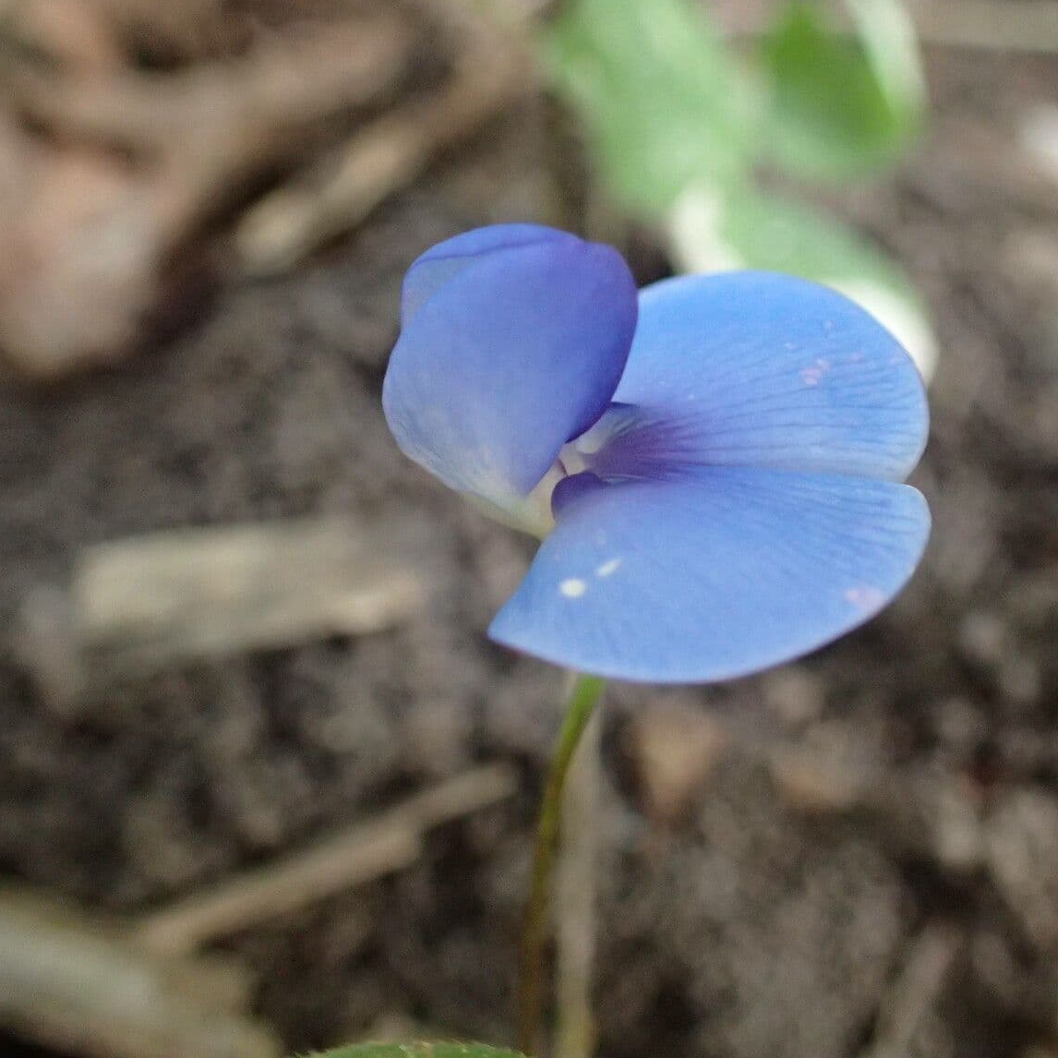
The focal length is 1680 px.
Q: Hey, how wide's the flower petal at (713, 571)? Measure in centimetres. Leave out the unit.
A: 0.7
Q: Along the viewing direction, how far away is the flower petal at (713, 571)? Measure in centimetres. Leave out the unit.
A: 5.9
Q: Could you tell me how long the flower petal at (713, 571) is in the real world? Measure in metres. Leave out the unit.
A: 0.015
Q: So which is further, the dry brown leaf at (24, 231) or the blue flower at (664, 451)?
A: dry brown leaf
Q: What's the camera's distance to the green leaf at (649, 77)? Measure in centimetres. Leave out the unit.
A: 11.0
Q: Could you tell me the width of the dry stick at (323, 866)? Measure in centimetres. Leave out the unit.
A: 0.3
